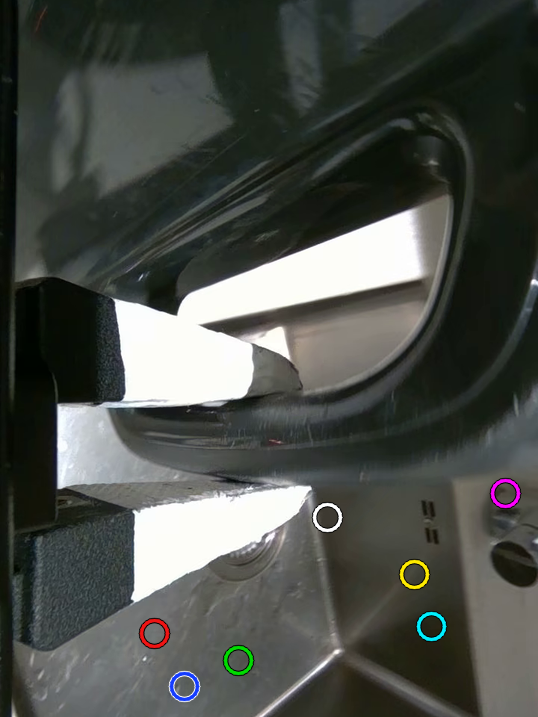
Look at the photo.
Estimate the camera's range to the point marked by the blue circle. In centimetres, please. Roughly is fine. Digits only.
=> 52
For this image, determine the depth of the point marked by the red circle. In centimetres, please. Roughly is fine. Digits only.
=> 50
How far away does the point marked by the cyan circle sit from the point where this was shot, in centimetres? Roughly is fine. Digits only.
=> 53
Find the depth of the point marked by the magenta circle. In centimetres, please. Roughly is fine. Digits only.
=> 49
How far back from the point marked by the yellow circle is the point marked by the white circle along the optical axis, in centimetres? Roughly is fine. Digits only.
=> 9
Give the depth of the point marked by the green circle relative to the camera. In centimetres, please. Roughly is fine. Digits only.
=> 56
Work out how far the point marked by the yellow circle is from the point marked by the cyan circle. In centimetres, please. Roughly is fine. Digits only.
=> 6
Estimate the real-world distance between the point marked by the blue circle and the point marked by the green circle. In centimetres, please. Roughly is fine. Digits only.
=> 7
